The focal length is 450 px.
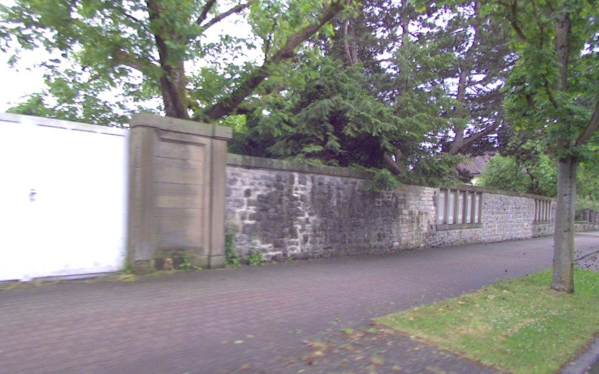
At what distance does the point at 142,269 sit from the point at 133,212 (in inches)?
34.5

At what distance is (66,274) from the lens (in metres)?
6.22

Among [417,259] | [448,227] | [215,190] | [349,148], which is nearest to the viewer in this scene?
[215,190]

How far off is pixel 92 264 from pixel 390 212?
866 cm

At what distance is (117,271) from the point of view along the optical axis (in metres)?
6.71

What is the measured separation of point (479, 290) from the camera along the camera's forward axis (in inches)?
311

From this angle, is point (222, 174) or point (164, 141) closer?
point (164, 141)

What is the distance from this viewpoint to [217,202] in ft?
25.7

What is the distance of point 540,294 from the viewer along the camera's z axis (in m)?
8.15

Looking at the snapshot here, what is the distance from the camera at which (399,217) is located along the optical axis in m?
13.3

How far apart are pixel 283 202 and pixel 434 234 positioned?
7681 millimetres

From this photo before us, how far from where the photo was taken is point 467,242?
1806cm

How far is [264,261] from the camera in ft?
29.4

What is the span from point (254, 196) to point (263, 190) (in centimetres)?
28

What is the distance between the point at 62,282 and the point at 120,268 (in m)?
1.06

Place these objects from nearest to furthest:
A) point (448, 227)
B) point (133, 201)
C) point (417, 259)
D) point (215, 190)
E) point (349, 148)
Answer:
point (133, 201) → point (215, 190) → point (417, 259) → point (349, 148) → point (448, 227)

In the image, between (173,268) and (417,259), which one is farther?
(417,259)

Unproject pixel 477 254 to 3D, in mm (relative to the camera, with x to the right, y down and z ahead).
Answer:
(4963, 1873, 13300)

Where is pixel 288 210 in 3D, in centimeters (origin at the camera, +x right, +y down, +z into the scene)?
(-24, 48, 952)

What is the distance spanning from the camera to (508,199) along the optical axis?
2222 centimetres

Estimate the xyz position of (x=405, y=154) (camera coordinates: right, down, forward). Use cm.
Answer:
(343, -102, 1534)

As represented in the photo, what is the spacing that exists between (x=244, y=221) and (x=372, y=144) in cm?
700

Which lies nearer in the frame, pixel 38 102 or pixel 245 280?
pixel 245 280
